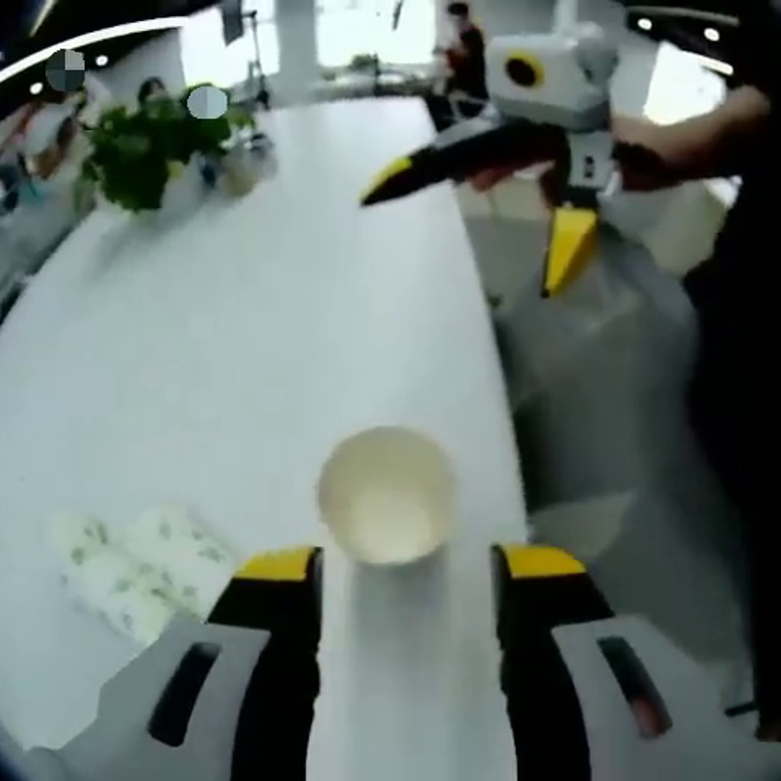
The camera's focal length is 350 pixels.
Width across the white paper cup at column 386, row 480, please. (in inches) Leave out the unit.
2.5

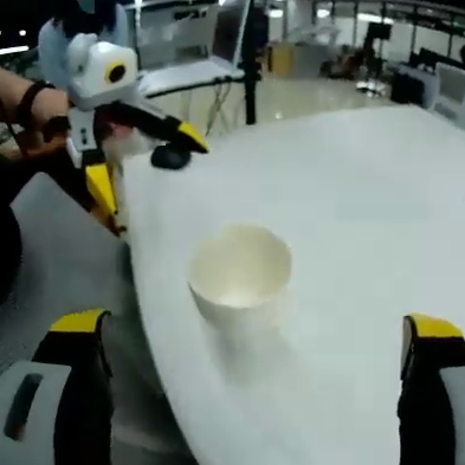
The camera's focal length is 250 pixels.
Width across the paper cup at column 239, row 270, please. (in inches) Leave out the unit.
2.6

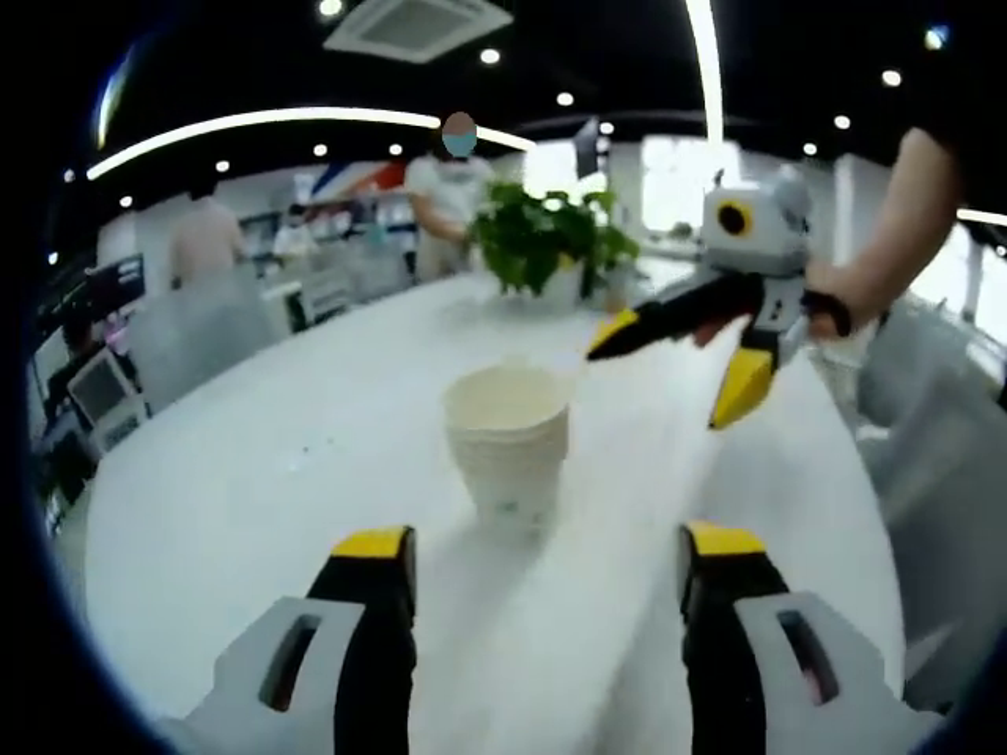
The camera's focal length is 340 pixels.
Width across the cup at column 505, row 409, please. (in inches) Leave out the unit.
2.6

